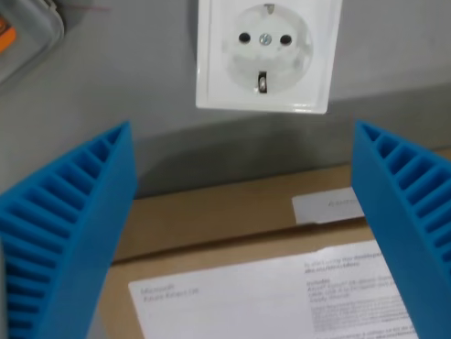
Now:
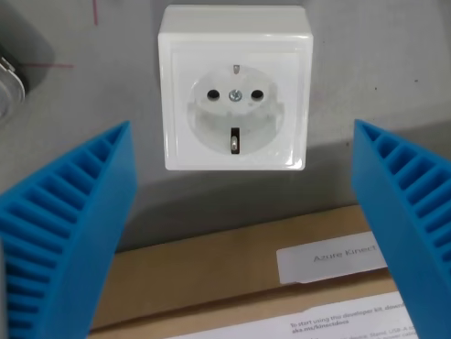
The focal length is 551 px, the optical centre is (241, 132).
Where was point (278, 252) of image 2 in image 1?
[294, 198]
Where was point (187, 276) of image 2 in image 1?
[207, 216]
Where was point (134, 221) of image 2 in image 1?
[156, 167]
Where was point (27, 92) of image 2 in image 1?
[66, 32]
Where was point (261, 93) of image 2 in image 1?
[289, 39]
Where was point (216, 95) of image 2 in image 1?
[247, 39]
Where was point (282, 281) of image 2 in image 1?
[298, 221]
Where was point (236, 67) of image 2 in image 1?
[271, 6]
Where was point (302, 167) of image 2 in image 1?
[324, 111]
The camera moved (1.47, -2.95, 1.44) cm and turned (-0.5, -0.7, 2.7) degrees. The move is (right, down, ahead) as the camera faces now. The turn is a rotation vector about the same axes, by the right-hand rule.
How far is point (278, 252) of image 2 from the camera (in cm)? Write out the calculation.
In image 1: (294, 198)
Lens distortion: small
Without the rotation = (294, 198) rotated by (0.5, 0.7, -2.7) degrees = (304, 190)
Shift in y = 190 − 252 = -62 px
Pixels from centre = 190 − 132 = 58 px
Depth = (focal length × move down − pixels from centre × move ahead) / shift = (551 × (-2.95) − 58 × 1.44) / (-62) = (-1625.45 − 83.52) / (-62) = -1708.97 / (-62) = 27.6 cm
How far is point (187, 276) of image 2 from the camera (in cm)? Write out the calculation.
In image 1: (207, 216)
Lens distortion: small
Without the rotation = (207, 216) rotated by (0.5, 0.7, -2.7) degrees = (218, 212)
Shift in y = 212 − 276 = -64 px
Pixels from centre = 212 − 132 = 80 px
Depth = (focal length × move down − pixels from centre × move ahead) / shift = (551 × (-2.95) − 80 × 1.44) / (-64) = (-1625.45 − 115.2) / (-64) = -1740.65 / (-64) = 27.2 cm
